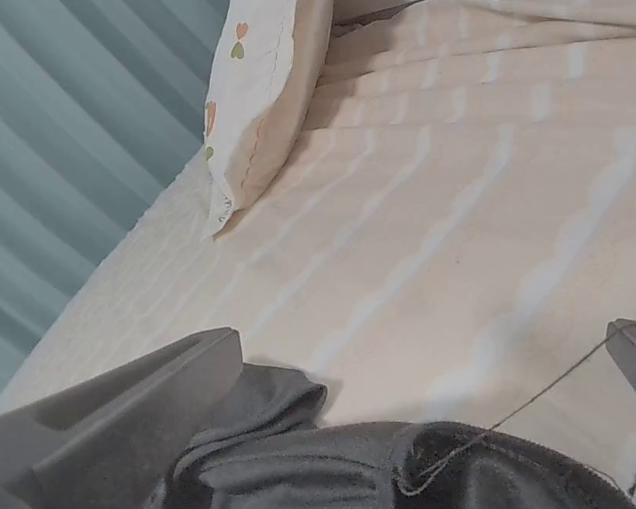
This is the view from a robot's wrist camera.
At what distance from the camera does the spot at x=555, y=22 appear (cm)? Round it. Approx. 22 centimetres.
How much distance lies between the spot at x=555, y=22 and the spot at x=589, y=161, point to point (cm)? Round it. Approx. 13 centimetres.
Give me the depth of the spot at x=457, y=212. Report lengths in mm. Approx. 215 millimetres.
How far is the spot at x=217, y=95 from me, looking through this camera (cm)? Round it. Approx. 48 centimetres.
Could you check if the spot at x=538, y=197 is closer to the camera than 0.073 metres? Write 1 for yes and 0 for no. 0
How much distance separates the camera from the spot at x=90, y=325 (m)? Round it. Approx. 0.74 metres.
